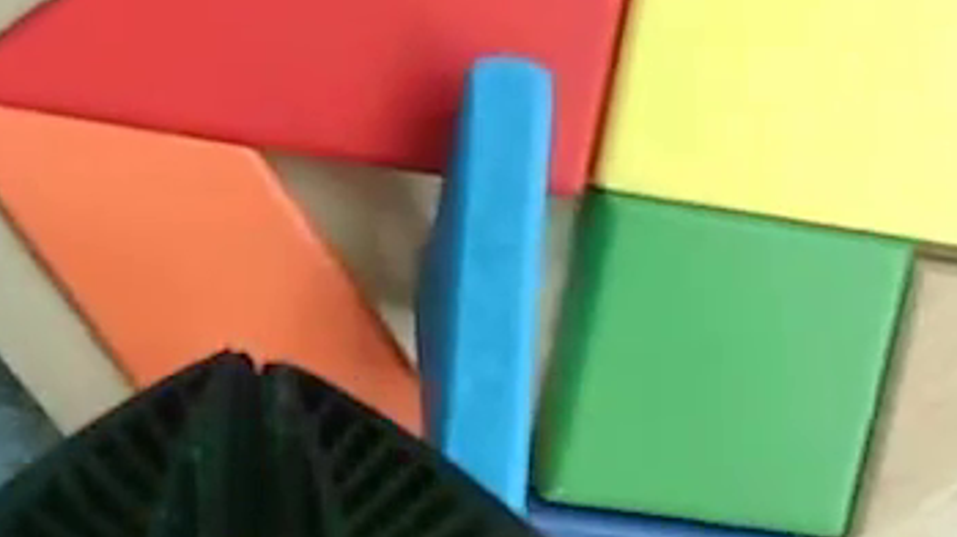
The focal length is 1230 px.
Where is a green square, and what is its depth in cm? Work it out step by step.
Location: (728, 341)
Opposite edges: (557, 343), (879, 396)
Span in the image = √((879 - 557)² + (396 - 343)²) = 326 px
Physical span ≈ 3.6 cm
Depth = focal length × physical span / span in the image = 1230 × 3.6 / 326 = 13.6 cm
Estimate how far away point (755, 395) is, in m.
0.136
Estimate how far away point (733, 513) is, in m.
0.137
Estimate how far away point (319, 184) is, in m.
0.133
